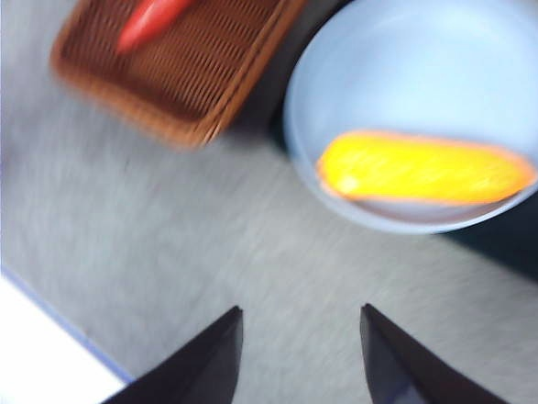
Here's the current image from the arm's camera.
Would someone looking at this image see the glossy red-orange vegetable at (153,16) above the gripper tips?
Yes
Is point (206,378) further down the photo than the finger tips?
Yes
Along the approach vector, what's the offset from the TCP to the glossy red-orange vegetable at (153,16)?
310 mm
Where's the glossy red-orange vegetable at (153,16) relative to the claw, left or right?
Left
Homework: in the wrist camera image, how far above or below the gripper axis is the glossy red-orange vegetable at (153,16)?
107 mm up
